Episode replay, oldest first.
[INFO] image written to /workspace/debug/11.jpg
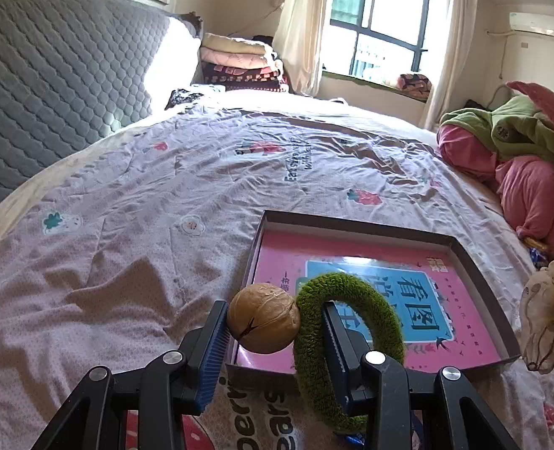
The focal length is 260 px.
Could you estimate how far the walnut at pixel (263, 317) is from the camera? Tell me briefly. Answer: Its depth is about 10 centimetres.
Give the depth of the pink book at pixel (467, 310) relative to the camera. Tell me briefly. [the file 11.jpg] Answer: That's 25 centimetres.
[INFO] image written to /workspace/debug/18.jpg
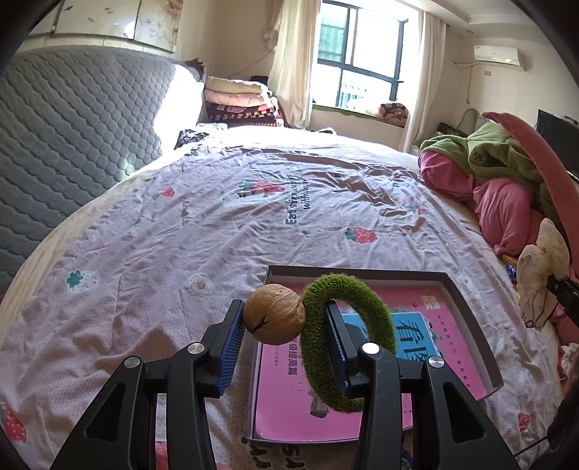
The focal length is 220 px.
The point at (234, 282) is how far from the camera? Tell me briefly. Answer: I'd say 31 centimetres.
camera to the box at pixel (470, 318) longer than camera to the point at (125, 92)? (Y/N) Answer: N
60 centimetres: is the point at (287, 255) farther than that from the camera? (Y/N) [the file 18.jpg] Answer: N
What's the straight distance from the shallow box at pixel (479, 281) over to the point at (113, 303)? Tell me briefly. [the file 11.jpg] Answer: Estimated: 45 centimetres.
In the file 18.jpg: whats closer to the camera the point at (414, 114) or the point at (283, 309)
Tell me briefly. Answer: That's the point at (283, 309).
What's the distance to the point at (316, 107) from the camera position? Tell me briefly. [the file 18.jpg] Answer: I'd say 231 centimetres.
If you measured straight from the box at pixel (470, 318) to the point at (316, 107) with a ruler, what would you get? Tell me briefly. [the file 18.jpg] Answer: Around 275 centimetres.
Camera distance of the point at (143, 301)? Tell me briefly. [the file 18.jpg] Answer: Maybe 25 centimetres.
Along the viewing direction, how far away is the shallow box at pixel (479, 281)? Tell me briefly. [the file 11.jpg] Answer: 27 centimetres from the camera.
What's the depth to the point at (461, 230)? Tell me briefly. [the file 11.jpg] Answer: Looks like 42 centimetres.
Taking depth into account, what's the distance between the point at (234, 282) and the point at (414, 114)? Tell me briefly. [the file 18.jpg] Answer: Roughly 302 centimetres in a straight line.
